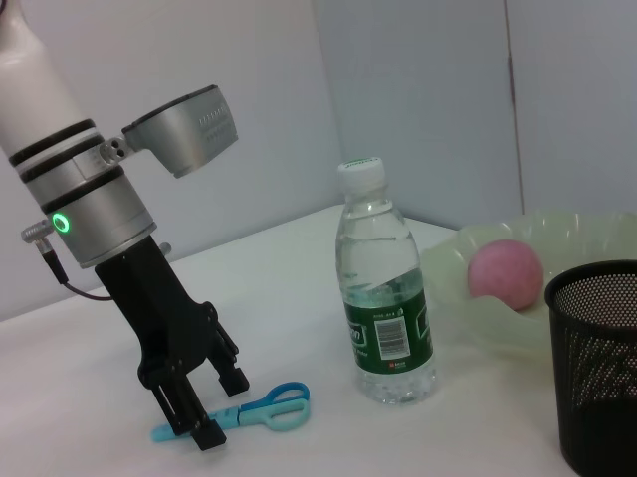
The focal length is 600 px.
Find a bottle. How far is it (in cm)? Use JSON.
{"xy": [379, 272], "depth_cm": 41.1}
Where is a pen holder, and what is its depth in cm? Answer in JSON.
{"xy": [591, 298], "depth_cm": 36.4}
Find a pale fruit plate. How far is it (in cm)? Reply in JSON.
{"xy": [567, 240], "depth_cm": 56.7}
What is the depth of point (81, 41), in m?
0.76
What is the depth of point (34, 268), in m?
0.79
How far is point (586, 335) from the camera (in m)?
0.30
